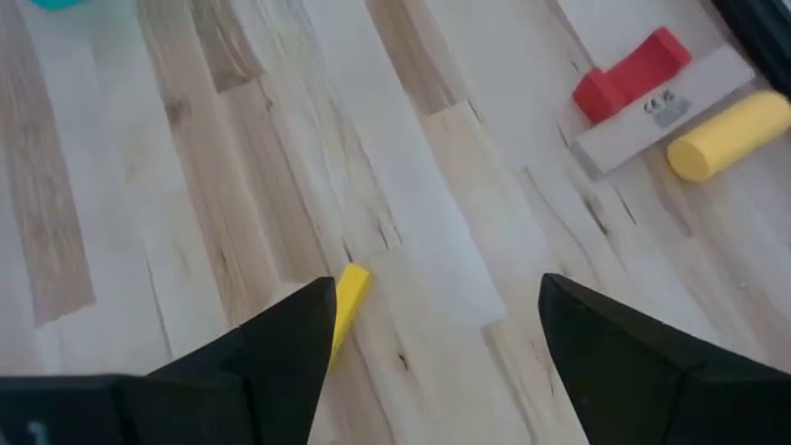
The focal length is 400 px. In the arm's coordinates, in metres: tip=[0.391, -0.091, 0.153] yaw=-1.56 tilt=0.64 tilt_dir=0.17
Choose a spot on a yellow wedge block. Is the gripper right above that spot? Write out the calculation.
Yellow wedge block: pixel (355, 278)
Spot straight below the gripper: (445, 318)
Gap right in the image ~ -0.054 m
Gap up in the image ~ 0.023 m
Image right, in the arm's axes = (cos(yaw), sin(yaw)) = (cos(-1.56), sin(-1.56)) = (0.011, -1.000)
Image up, in the arm's axes = (-sin(yaw), cos(yaw)) = (1.000, 0.011)
Move = gap right * image right + gap up * image up = -0.054 * (0.011, -1.000) + 0.023 * (1.000, 0.011) = (0.022, 0.054) m
Goal = tip + move = (0.391, -0.091) + (0.022, 0.054) = (0.413, -0.037) m
Length of the move = sqrt(0.022**2 + 0.054**2) = 0.058 m
Lined up (within 0.02 m)? 0.058 >= 0.02, so no
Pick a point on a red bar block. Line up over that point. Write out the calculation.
Red bar block: pixel (608, 90)
Spot straight below the gripper: (445, 318)
Gap right in the image ~ 0.107 m
Gap up in the image ~ 0.139 m
Image right, in the arm's axes = (cos(yaw), sin(yaw)) = (cos(-1.56), sin(-1.56)) = (0.011, -1.000)
Image up, in the arm's axes = (-sin(yaw), cos(yaw)) = (1.000, 0.011)
Move = gap right * image right + gap up * image up = 0.107 * (0.011, -1.000) + 0.139 * (1.000, 0.011) = (0.140, -0.105) m
Goal = tip + move = (0.391, -0.091) + (0.140, -0.105) = (0.531, -0.196) m
Length of the move = sqrt(0.140**2 + (-0.105)**2) = 0.175 m
Lined up to begin with (within 0.02 m)? 0.175 >= 0.02, so no
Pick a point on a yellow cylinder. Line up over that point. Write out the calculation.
Yellow cylinder: pixel (757, 119)
Spot straight below the gripper: (445, 318)
Gap right in the image ~ 0.191 m
Gap up in the image ~ 0.116 m
Image right, in the arm's axes = (cos(yaw), sin(yaw)) = (cos(-1.56), sin(-1.56)) = (0.011, -1.000)
Image up, in the arm's axes = (-sin(yaw), cos(yaw)) = (1.000, 0.011)
Move = gap right * image right + gap up * image up = 0.191 * (0.011, -1.000) + 0.116 * (1.000, 0.011) = (0.118, -0.190) m
Goal = tip + move = (0.391, -0.091) + (0.118, -0.190) = (0.509, -0.281) m
Length of the move = sqrt(0.118**2 + (-0.190)**2) = 0.224 m
Lined up to begin with (within 0.02 m)? 0.224 >= 0.02, so no
